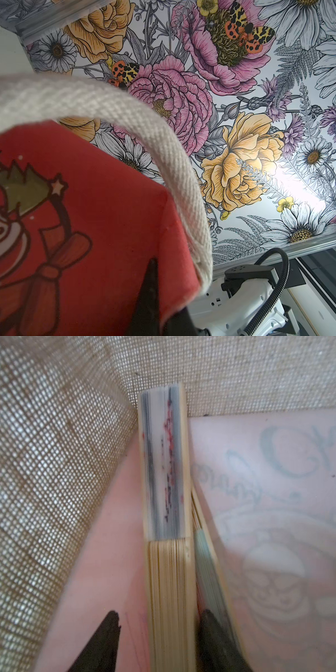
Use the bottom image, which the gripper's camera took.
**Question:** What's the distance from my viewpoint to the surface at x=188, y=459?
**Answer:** 11.8 cm

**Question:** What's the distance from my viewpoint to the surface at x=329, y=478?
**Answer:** 11.0 cm

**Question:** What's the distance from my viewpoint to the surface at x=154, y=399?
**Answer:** 12.6 cm

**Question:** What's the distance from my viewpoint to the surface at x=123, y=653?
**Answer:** 11.2 cm

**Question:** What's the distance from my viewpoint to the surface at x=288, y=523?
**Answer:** 11.0 cm

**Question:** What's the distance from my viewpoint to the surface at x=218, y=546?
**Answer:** 11.7 cm

